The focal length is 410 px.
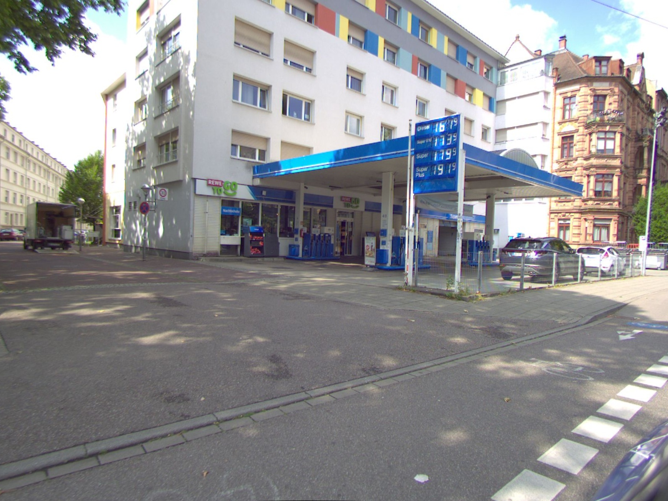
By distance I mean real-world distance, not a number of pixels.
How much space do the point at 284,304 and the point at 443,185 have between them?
5.08 meters

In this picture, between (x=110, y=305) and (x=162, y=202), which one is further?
(x=162, y=202)

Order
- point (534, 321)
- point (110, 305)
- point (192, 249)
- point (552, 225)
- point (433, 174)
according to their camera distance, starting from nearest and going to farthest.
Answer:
1. point (110, 305)
2. point (534, 321)
3. point (433, 174)
4. point (192, 249)
5. point (552, 225)

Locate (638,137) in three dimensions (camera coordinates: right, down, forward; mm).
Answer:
(28860, -10337, 41123)

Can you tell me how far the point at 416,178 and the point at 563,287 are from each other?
5914 millimetres

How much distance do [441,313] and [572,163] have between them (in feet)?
118

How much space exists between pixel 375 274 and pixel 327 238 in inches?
335

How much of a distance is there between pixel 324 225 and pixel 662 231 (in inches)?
1029

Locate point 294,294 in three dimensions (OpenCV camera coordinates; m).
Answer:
(-0.94, 1.02, 9.82)

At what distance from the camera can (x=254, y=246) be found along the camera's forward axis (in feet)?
72.0

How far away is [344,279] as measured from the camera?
13092mm

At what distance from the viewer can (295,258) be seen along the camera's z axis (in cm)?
2316

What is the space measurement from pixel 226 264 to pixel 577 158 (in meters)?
33.5

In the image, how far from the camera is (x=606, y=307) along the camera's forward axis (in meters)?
10.3

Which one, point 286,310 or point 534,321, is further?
point 534,321

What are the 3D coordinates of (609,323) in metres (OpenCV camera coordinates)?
(5.58, 1.42, 8.78)

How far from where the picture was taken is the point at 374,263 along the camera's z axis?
1860 centimetres

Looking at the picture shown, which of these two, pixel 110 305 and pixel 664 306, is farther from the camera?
pixel 664 306

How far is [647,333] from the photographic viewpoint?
7.79 meters

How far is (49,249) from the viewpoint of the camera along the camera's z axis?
25623mm

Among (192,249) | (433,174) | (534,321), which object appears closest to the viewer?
(534,321)

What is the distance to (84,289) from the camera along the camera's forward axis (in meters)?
9.08

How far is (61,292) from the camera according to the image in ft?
28.4
